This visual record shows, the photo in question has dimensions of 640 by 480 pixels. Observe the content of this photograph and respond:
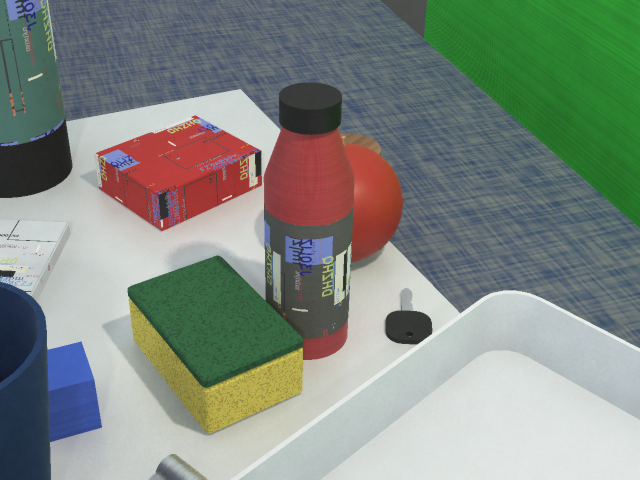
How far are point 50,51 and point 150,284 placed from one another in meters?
0.21

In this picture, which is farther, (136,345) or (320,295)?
(136,345)

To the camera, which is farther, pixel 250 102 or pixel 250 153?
pixel 250 102

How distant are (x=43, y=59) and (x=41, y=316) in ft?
0.94

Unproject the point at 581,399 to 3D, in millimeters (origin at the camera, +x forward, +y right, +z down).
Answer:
(472, 134, 82)

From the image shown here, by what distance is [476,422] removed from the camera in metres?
0.46

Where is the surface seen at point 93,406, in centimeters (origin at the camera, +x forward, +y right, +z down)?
(44.4, -11.0, 8.1)

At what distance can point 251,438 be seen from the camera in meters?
0.45

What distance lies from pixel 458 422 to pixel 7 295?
0.22 meters

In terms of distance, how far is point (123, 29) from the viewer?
2.936 ft

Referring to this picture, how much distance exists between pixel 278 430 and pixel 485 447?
10.1cm

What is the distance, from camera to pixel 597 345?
461mm

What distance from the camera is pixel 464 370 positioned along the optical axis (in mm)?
489

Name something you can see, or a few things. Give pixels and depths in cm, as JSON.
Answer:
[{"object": "bottle", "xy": [310, 219], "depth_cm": 44.7}, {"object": "block", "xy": [71, 392], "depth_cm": 43.4}]

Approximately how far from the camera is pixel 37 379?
13.80 inches

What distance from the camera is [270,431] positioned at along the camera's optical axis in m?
0.45

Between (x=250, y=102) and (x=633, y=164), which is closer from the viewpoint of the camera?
(x=250, y=102)

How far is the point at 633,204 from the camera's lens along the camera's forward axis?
870mm
